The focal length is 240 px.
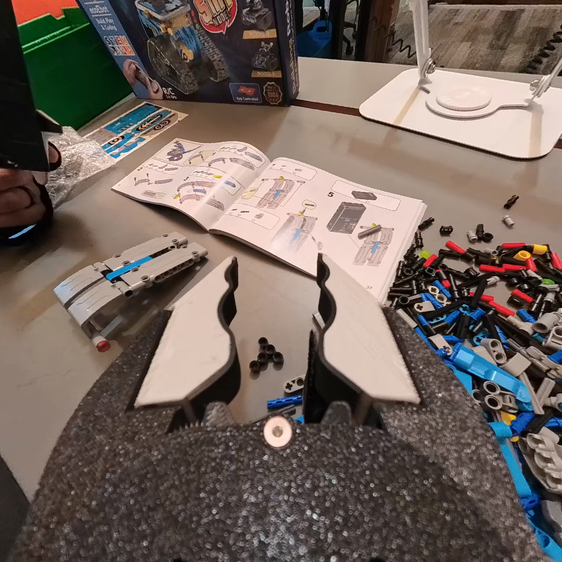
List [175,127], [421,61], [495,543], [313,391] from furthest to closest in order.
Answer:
[175,127] > [421,61] > [313,391] > [495,543]

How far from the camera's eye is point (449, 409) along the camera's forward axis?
59 mm

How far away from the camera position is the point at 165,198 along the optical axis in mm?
267

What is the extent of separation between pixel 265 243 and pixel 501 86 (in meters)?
0.40

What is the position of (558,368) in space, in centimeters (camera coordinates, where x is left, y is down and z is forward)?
(-16.8, 5.3, 14.2)

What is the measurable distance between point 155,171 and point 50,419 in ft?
0.94

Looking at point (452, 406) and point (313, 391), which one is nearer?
point (452, 406)

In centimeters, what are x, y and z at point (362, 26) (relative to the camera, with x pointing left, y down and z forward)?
(-39.0, -121.3, 112.3)

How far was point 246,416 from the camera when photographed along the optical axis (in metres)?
0.16

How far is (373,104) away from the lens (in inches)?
13.39

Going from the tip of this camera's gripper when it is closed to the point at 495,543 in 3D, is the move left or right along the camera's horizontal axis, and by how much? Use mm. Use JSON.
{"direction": "right", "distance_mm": 35}

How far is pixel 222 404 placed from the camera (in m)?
0.06

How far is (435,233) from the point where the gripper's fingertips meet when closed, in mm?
160

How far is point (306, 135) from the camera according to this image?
32.8 centimetres

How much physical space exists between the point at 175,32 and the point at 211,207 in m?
0.30

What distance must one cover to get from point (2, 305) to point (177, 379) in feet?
0.99

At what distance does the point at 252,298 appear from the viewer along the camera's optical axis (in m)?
0.21

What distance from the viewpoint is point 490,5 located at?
2.30 meters

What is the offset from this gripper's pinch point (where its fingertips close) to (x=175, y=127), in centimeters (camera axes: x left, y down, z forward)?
(17.2, -23.7, 23.4)

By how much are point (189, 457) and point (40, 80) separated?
57.7cm

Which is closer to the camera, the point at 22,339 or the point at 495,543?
the point at 495,543

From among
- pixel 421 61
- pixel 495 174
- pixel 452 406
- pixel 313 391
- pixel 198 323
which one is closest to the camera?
pixel 452 406

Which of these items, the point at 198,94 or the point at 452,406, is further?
the point at 198,94

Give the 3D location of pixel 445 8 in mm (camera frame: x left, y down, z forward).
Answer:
(-1670, -2763, 2387)

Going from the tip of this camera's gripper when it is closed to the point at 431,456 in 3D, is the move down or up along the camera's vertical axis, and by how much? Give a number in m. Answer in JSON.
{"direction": "down", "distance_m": 0.053}

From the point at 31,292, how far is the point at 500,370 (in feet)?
1.32

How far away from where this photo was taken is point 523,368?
0.474ft
